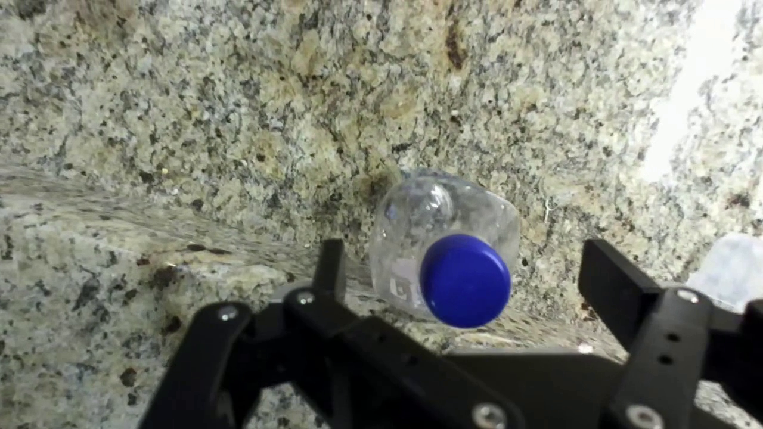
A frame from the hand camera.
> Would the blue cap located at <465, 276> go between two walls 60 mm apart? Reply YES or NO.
YES
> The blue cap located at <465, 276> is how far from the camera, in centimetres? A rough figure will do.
15
